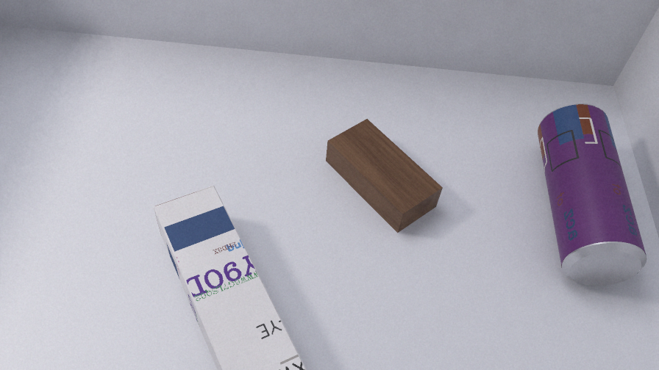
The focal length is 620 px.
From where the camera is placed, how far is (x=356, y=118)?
52.3 cm

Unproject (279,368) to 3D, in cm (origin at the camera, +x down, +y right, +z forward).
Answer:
(10.3, -2.8, 35.0)

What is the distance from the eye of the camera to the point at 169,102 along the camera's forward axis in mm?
520

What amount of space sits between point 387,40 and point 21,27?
33.0 cm

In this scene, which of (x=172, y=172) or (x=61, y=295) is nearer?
(x=61, y=295)

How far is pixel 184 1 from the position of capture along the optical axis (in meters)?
0.530

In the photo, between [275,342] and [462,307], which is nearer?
[275,342]

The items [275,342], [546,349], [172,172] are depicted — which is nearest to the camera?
[275,342]

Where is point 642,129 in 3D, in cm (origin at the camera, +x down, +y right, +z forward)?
(-4.5, 25.5, 50.9)

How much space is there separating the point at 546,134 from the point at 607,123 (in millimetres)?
46

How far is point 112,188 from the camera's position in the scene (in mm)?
463

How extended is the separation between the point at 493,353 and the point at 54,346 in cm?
27.7

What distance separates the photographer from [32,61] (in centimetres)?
53.9

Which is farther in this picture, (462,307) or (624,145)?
(624,145)

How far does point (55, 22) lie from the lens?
55.8cm

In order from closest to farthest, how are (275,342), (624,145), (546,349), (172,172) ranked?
(275,342)
(546,349)
(172,172)
(624,145)

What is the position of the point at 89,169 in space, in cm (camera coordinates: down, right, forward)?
(-1.2, -18.2, 47.2)

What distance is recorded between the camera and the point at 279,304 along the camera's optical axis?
415mm

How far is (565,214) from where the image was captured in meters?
0.429

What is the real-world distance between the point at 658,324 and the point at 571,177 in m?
0.115

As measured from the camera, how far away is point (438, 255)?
44.6 centimetres

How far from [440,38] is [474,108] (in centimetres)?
6.7

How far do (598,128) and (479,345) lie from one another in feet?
0.611
